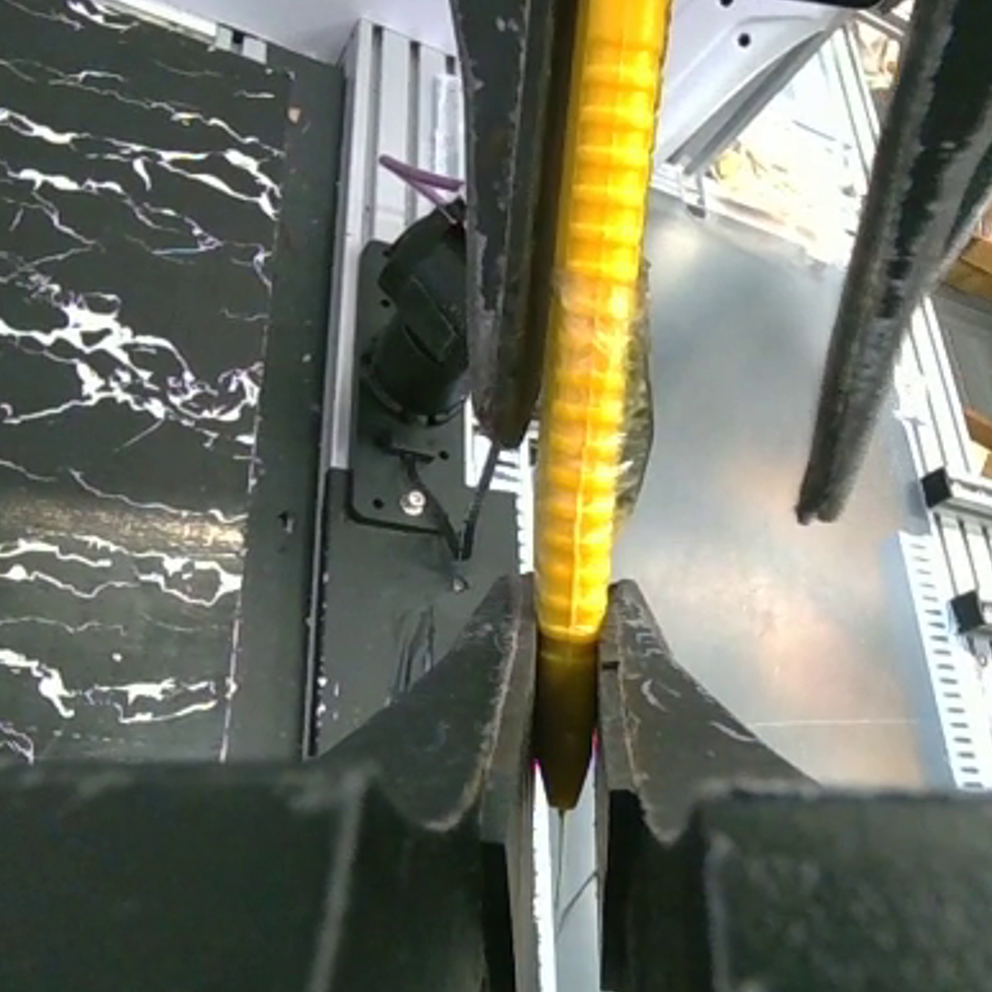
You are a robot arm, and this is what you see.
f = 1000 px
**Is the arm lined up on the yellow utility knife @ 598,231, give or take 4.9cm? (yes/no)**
no

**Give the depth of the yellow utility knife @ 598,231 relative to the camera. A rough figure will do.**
Around 11cm.

